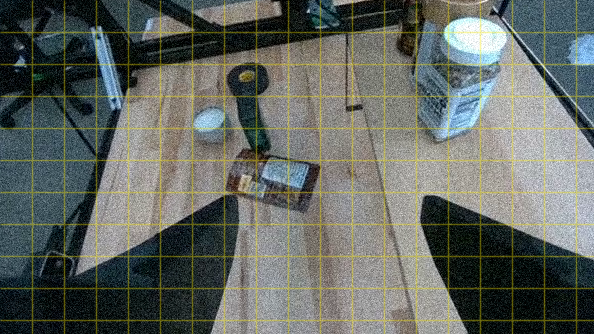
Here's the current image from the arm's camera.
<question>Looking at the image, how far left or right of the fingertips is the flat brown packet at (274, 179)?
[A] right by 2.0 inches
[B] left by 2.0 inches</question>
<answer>[B]</answer>
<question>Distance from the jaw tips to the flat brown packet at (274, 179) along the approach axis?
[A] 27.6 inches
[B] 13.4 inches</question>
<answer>[B]</answer>
